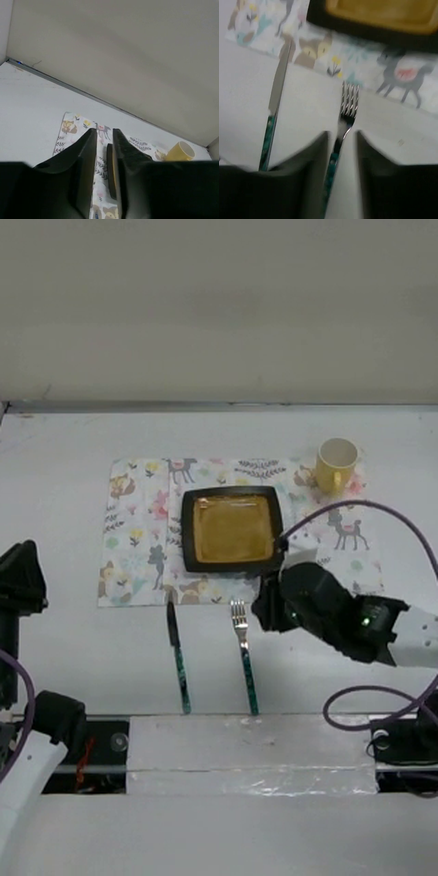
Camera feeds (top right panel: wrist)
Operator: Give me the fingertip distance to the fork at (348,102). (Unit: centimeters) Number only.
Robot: 10.6
